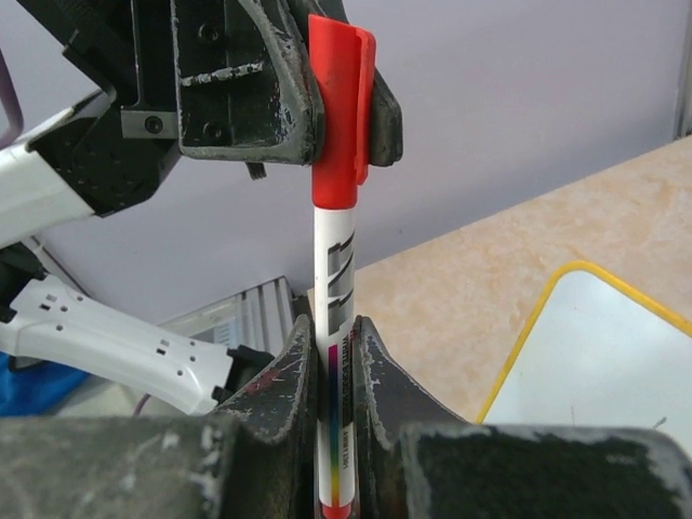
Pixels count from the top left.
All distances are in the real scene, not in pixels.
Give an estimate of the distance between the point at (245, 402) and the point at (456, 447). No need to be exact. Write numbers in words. Fifty-five millimetres.
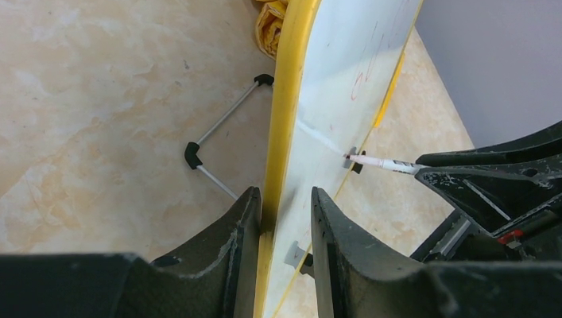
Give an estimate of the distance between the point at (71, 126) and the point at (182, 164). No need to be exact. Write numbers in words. Ninety-one millimetres.
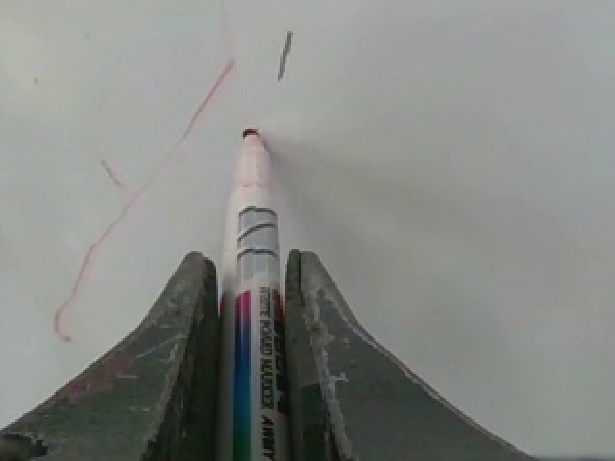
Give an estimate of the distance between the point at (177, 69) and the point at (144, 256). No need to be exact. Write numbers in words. Fifty millimetres.
